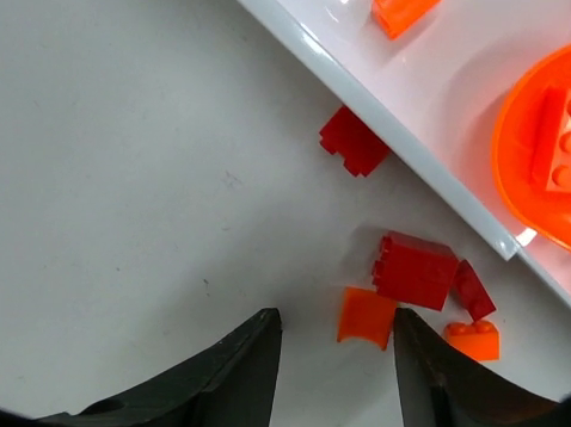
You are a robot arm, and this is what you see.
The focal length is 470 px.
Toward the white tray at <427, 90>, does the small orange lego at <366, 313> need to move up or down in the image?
up
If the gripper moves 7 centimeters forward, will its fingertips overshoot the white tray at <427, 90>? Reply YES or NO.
YES
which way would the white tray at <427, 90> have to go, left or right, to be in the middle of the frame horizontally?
left
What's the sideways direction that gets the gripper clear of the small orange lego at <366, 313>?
left
